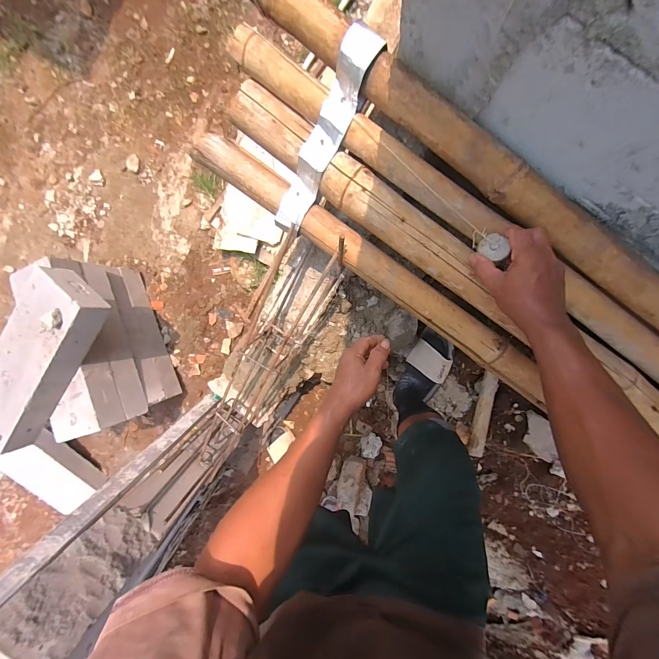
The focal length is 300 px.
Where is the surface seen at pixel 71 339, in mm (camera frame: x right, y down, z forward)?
(-744, 29, 875)

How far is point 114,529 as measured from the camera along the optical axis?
49.8cm

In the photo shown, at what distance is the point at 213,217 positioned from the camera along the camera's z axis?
130.4cm

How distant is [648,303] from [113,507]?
34.42 inches

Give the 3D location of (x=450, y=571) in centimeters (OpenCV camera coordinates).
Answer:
(16.0, 32.0, 40.1)

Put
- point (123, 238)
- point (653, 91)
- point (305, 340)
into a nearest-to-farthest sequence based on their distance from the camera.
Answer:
point (653, 91) < point (305, 340) < point (123, 238)

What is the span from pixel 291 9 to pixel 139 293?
1243 mm

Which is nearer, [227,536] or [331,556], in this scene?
[227,536]

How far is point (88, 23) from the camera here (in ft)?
4.676

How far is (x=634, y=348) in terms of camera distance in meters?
0.434

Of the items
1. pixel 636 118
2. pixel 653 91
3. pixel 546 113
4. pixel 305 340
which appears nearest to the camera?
pixel 653 91

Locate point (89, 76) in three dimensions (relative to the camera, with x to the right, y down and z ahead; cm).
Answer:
(-111.9, -117.7, 141.4)

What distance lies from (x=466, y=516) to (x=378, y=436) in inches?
26.17

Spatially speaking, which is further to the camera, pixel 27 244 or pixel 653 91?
pixel 27 244

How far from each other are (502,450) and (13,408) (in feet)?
4.571

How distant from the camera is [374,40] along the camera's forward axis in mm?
356

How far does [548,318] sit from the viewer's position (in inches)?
12.92

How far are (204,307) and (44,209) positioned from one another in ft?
3.027

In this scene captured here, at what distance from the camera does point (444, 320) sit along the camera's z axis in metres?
0.474

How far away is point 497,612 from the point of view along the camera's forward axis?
1.007 meters

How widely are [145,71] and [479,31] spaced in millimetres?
1737

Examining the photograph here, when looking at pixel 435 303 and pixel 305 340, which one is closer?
pixel 435 303

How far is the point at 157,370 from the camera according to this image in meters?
1.247
